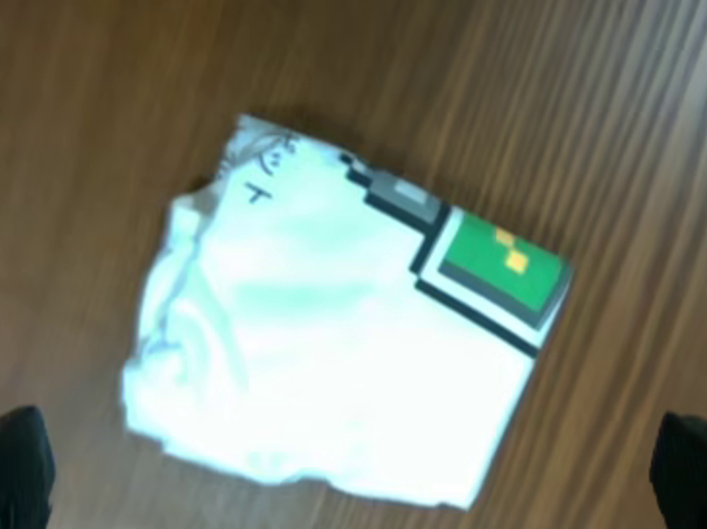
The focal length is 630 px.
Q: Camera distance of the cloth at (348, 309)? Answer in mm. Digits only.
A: 286
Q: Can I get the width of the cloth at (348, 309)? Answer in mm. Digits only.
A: 180
